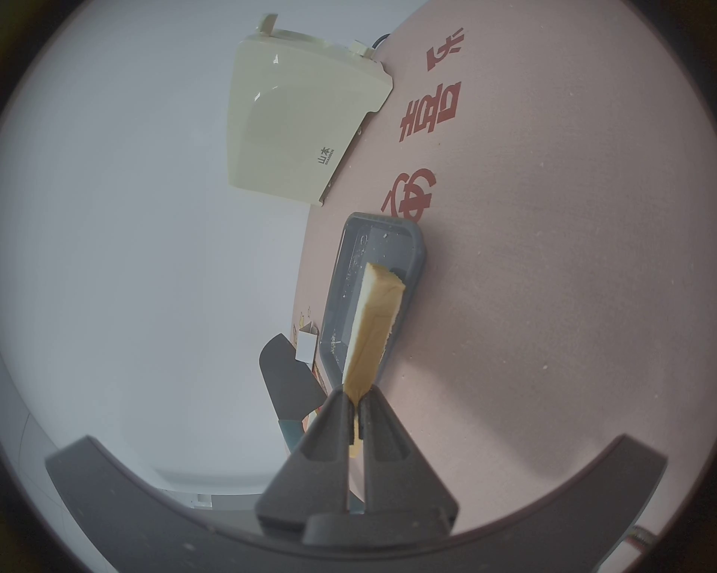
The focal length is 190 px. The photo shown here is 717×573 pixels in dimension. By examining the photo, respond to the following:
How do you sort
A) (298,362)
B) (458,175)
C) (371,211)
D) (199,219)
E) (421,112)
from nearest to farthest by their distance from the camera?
1. (458,175)
2. (421,112)
3. (371,211)
4. (298,362)
5. (199,219)

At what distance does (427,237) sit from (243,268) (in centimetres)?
42.2

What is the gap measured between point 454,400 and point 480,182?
102 millimetres

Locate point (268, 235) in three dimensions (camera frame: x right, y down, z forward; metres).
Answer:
(-0.198, -0.110, 0.399)

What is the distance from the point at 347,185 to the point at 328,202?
0.075 metres

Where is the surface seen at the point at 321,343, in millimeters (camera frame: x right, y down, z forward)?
(-42, 66, 214)

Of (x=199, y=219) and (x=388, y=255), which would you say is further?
(x=199, y=219)

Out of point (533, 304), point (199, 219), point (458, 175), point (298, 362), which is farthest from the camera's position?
point (199, 219)

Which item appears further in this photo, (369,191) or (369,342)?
(369,191)

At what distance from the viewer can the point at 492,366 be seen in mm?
65

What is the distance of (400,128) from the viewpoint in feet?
0.434

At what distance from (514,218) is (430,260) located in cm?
4.8

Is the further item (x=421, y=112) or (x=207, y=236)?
(x=207, y=236)

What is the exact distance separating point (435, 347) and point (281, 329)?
47.8cm

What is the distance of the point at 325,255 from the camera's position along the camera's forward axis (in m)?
0.271

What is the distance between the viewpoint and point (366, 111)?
0.535 ft

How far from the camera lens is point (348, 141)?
198mm

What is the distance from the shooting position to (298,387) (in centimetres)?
22.8

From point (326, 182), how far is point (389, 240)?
191 millimetres

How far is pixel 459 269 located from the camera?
8.5 centimetres

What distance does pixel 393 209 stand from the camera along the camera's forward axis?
135 mm

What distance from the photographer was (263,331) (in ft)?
1.564

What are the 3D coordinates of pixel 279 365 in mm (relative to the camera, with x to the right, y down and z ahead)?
(-113, 115, 258)
